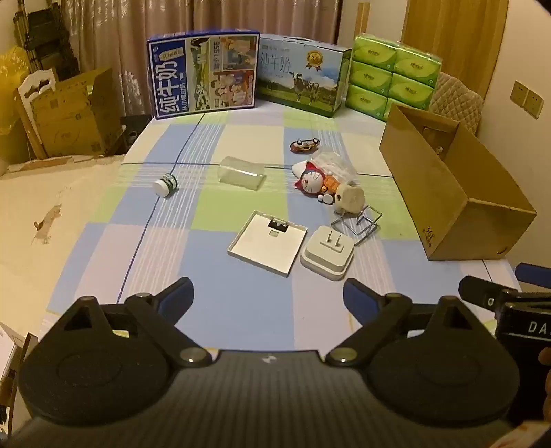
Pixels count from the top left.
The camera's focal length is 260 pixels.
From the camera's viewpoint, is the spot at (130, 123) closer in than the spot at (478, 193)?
Nope

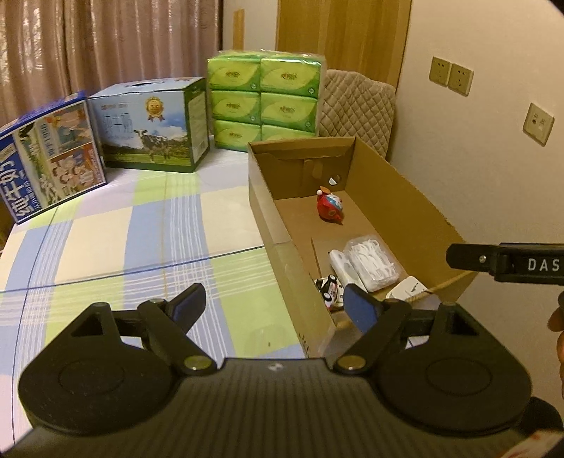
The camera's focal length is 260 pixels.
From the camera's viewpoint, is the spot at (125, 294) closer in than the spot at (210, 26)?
Yep

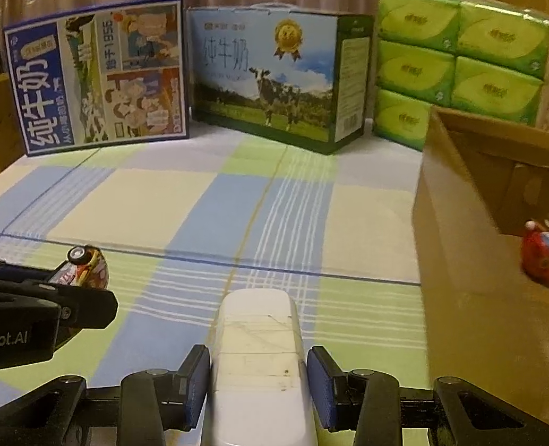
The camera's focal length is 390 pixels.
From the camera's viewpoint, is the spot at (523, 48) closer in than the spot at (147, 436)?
Nope

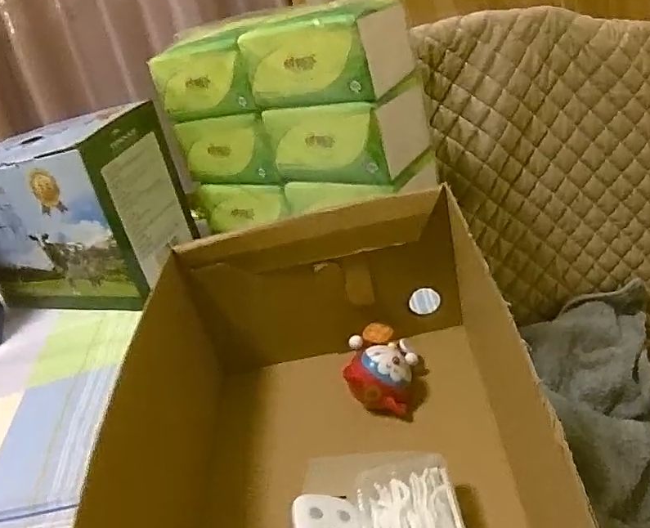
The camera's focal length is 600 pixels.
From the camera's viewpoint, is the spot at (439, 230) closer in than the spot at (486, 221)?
Yep

